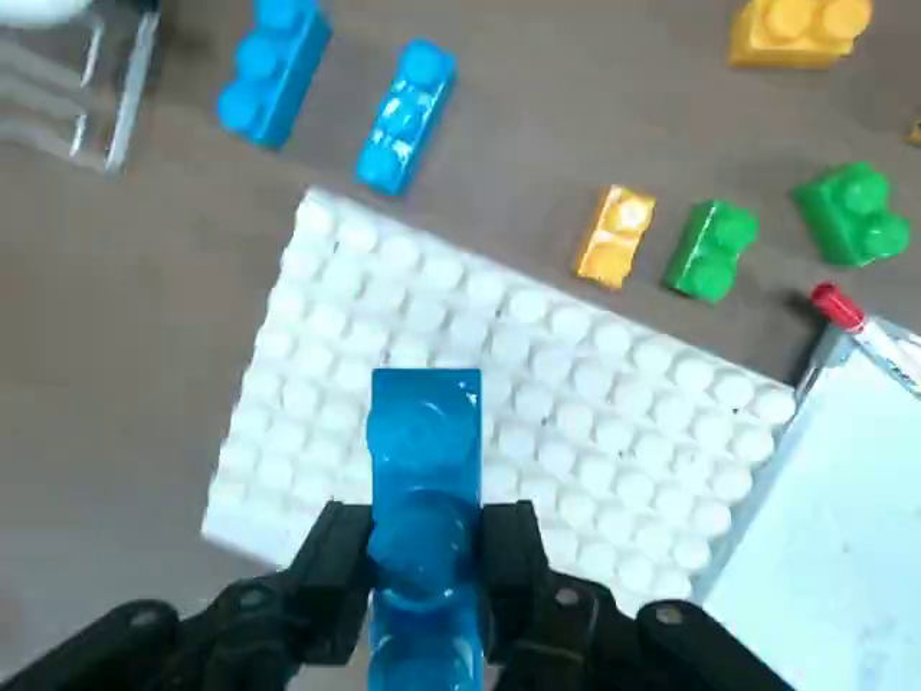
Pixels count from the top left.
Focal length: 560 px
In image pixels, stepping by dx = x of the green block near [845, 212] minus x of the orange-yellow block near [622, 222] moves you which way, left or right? Right
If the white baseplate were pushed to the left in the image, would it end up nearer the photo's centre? Yes
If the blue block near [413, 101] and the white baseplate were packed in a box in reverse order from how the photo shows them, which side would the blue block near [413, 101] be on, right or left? Right
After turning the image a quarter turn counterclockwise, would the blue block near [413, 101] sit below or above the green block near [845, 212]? Below
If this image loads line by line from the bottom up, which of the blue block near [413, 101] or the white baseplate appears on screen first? The white baseplate
